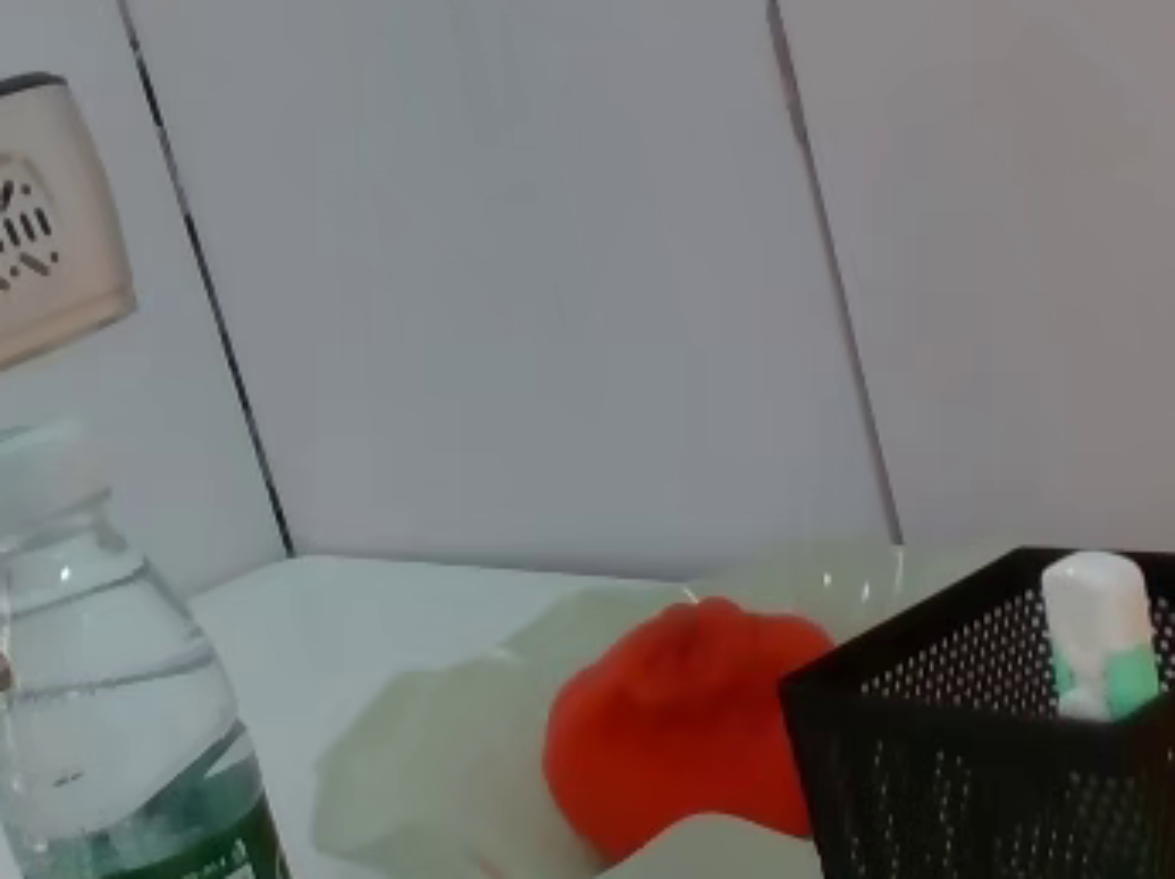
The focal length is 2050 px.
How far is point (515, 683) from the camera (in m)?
0.609
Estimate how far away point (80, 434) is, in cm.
45.5
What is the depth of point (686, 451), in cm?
81.0
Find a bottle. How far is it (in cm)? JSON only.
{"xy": [151, 850], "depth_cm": 45.4}
